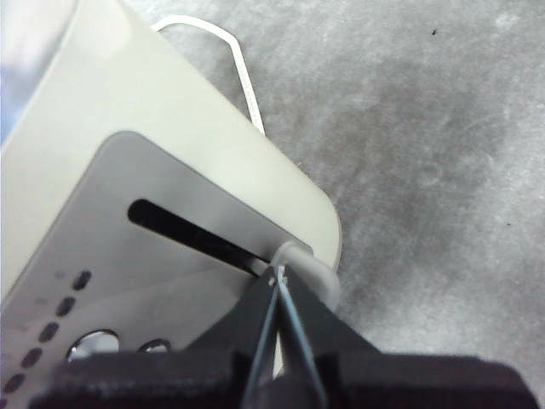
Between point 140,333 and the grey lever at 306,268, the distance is 0.06 m.
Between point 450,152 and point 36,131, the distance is 0.18 m.
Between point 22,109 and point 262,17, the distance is 0.29 m.
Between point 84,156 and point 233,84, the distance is 0.25 m.
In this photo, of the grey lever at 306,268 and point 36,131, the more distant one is the grey lever at 306,268.
